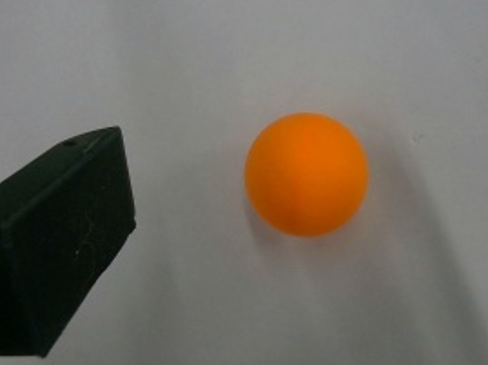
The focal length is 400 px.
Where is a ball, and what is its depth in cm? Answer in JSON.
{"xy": [305, 175], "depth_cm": 11.5}
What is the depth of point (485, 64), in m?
0.159
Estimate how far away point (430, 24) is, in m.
0.165
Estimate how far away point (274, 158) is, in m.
0.118
